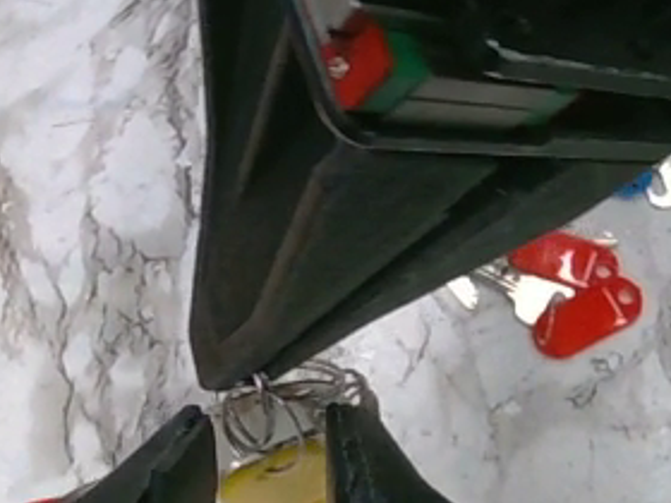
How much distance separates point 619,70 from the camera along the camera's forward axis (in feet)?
0.33

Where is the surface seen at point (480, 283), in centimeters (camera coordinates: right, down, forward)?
(6.2, 1.4, 40.6)

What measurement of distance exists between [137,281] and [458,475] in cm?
16.9

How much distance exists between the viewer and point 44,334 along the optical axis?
16.78 inches

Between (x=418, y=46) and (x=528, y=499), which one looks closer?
(x=418, y=46)

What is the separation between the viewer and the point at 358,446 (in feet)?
0.39

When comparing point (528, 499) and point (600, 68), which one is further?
point (528, 499)

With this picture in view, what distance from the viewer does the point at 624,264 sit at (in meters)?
0.40

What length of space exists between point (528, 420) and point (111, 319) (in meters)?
0.19

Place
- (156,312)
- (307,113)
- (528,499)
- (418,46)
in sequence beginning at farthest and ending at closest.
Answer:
1. (156,312)
2. (528,499)
3. (307,113)
4. (418,46)

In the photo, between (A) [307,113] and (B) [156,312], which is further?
(B) [156,312]

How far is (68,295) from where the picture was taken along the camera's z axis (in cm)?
43.3

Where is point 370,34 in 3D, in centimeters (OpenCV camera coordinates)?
(0.3, -2.0, 8.9)

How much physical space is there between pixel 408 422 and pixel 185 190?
154 mm

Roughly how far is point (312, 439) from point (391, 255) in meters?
0.05

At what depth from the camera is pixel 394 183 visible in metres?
0.11

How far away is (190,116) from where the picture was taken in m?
0.46

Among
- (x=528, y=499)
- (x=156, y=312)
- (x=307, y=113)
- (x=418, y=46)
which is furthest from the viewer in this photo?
(x=156, y=312)

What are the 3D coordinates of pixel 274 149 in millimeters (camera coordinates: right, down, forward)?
(-9, -14, 136)

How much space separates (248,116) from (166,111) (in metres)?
0.33

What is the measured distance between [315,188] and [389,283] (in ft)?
0.12

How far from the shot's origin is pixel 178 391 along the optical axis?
40.6 centimetres

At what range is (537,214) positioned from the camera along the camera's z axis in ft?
0.43
